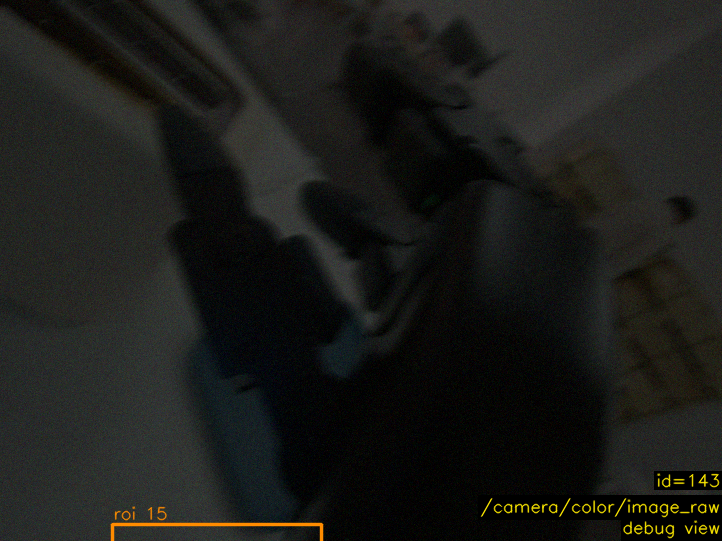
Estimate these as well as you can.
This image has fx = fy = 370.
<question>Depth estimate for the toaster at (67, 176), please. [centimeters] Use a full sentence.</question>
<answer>Relative to the camera, the toaster at (67, 176) sits at a depth of 15 cm.</answer>
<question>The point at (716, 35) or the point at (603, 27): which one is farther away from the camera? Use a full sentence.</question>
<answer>Between the point at (603, 27) and the point at (716, 35), the one that lies farther from the camera is the point at (603, 27).</answer>
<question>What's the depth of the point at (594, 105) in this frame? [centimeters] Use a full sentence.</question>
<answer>From the viewpoint of this photo, the point at (594, 105) is 288 cm away.</answer>
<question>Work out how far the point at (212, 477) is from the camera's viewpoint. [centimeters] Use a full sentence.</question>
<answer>Relative to the camera, the point at (212, 477) sits at a depth of 25 cm.</answer>
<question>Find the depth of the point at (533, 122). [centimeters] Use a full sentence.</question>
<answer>From the lens, the point at (533, 122) is about 326 cm away.</answer>
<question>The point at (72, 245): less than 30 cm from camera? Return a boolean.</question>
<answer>True</answer>
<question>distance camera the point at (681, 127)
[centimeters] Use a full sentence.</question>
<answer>From the viewpoint of this photo, the point at (681, 127) is 275 cm away.</answer>
